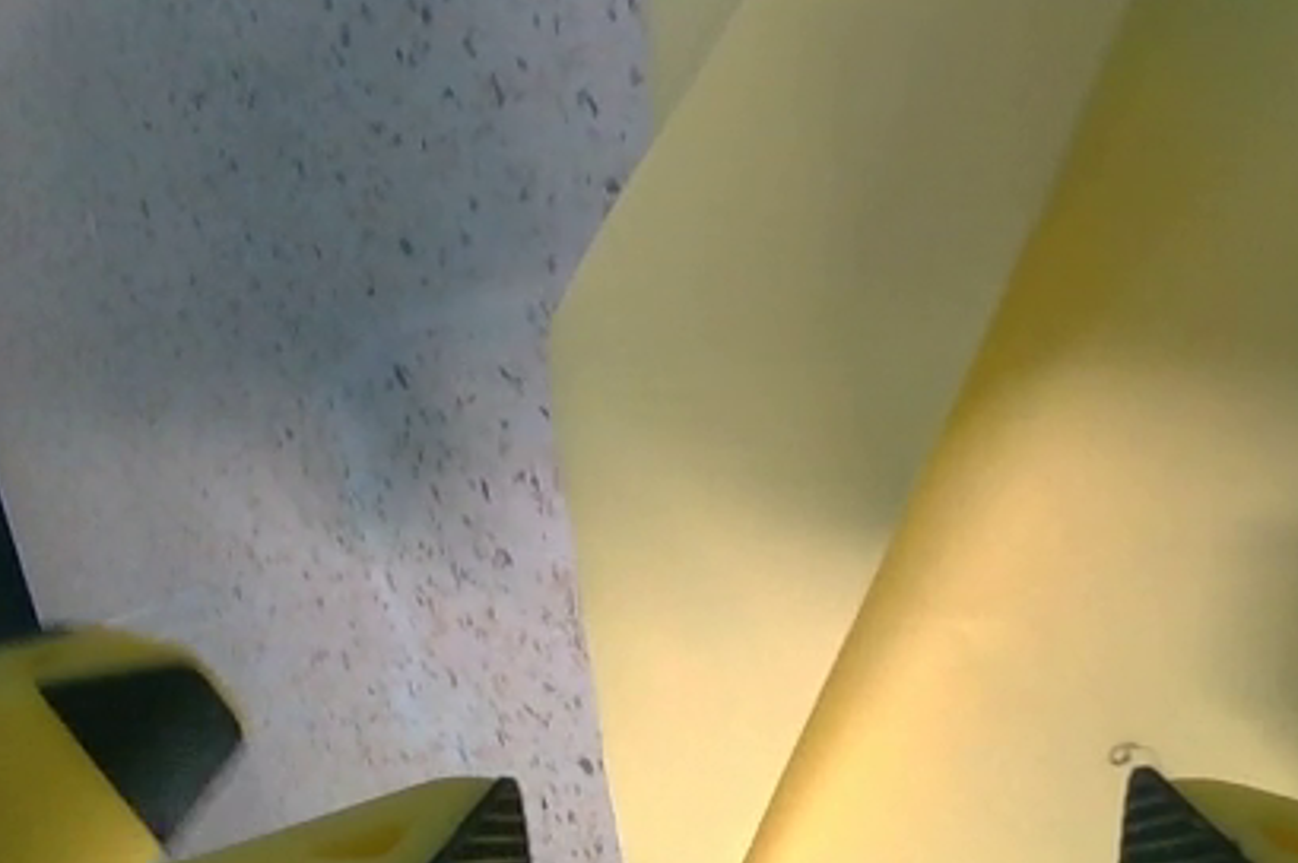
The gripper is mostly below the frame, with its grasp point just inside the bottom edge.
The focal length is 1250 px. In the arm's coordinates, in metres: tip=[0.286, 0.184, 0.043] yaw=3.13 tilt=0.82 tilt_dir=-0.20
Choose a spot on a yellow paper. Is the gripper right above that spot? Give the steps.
Yellow paper: pixel (1156, 556)
Going straight down, the gripper lands at: (1089, 669)
Gap right in the image ≈ 0.005 m
Gap up in the image ≈ 0.013 m
Image right, in the arm's axes = (cos(yaw), sin(yaw)) = (cos(3.13), sin(3.13)) = (-1.000, 0.012)
Image up, in the arm's axes = (-sin(yaw), cos(yaw)) = (-0.012, -1.000)
Move = gap right × image right + gap up × image up = 0.005 × (-1.000, 0.012) + 0.013 × (-0.012, -1.000) = (-0.005, -0.013) m
Goal = tip + move = (0.286, 0.184) + (-0.005, -0.013) = (0.281, 0.171) m
Length of the move = √((-0.005)² + (-0.013)²) = 0.014 m
Lined up (within 0.02 m)? 0.014 < 0.02, so yes
